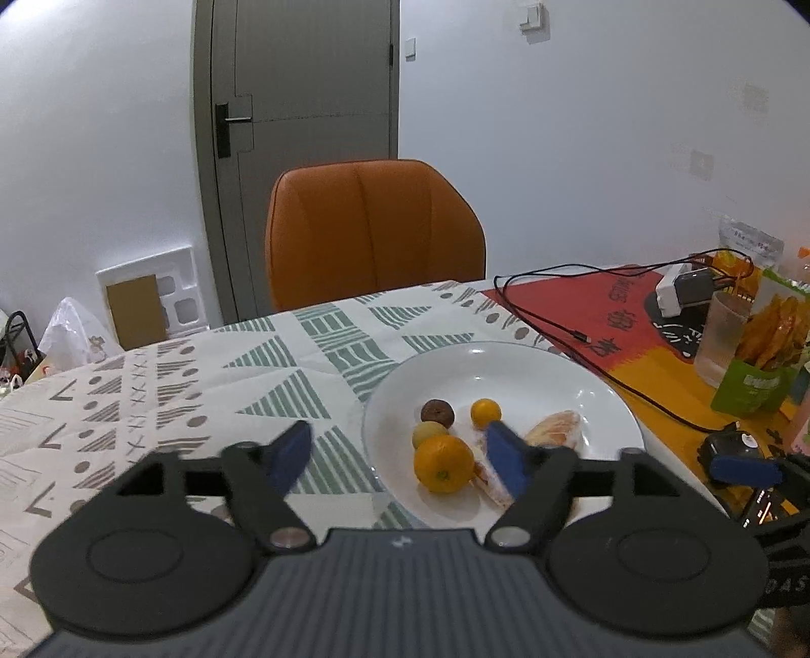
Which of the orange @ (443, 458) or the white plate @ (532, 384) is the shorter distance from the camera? the orange
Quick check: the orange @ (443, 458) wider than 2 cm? yep
